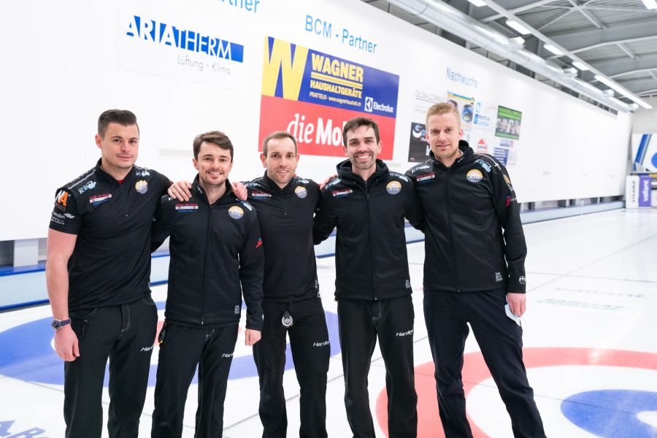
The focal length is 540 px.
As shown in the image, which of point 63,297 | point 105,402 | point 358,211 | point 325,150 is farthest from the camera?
point 325,150

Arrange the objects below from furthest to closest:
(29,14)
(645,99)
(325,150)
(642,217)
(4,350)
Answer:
(645,99)
(642,217)
(325,150)
(29,14)
(4,350)

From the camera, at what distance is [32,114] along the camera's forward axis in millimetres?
5289

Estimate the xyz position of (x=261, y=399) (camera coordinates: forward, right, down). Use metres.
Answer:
(2.49, -0.31, 0.84)

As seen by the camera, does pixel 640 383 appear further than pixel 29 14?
No

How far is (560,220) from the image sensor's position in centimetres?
1777

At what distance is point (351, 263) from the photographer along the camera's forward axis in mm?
2607

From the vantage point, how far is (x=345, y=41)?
913 cm

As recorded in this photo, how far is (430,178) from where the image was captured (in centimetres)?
273

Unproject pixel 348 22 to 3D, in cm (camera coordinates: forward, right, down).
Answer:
(915, 34, -335)

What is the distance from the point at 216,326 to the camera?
7.56 feet

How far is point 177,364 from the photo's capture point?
2227mm

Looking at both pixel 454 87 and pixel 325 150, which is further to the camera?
pixel 454 87

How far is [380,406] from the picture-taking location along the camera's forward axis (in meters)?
3.28

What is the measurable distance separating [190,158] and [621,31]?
1265cm

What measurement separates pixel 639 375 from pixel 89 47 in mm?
5902

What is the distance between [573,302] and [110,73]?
5862 millimetres

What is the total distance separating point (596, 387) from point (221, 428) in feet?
8.68

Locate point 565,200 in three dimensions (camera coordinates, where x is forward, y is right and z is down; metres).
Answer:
(20.48, 9.06, -0.71)

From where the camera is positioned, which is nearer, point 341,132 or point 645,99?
point 341,132

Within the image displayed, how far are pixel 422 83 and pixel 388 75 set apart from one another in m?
1.29

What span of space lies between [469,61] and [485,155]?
1082 centimetres

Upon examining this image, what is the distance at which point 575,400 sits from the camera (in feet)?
11.2
